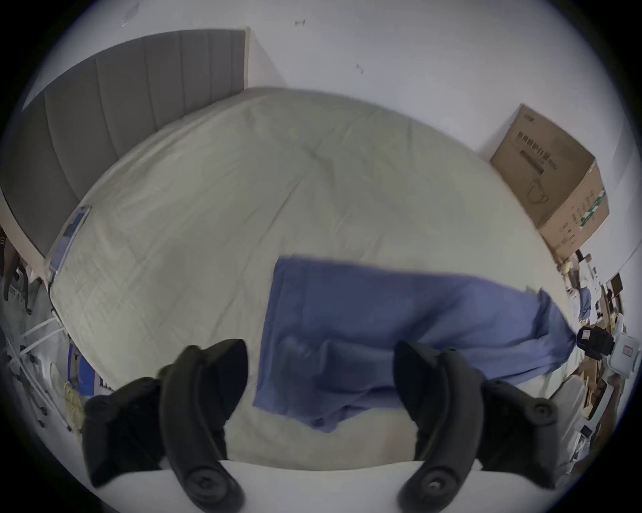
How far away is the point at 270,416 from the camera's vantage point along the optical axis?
0.111m

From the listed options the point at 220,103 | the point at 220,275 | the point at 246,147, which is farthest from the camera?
the point at 220,103

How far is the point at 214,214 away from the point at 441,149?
2.364 ft

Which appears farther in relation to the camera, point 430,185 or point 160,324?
point 430,185

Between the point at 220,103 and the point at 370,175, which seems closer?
the point at 370,175

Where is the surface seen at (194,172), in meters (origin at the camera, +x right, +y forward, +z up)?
(-0.206, 0.245, 0.139)

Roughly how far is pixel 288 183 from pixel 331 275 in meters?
0.149

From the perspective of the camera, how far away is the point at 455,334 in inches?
6.68

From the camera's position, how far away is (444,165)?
1.382 ft

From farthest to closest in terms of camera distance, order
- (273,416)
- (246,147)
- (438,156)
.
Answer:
(438,156)
(246,147)
(273,416)

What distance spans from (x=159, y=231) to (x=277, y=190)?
166 mm

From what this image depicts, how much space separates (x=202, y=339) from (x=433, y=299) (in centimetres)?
23.6

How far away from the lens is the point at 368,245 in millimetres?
216

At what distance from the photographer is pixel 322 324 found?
15.9cm

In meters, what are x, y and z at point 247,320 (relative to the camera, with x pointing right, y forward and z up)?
(-0.063, 0.151, -0.055)

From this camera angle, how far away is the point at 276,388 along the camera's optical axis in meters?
0.123

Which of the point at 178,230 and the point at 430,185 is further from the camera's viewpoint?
the point at 430,185

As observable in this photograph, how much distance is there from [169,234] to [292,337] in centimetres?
18.7

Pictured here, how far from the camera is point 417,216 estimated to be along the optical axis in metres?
0.265

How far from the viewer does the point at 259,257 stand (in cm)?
18.5

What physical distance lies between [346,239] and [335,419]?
0.592 ft

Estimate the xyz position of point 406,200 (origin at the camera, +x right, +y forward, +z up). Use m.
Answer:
(0.138, 0.280, 0.092)

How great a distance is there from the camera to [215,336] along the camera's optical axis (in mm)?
137
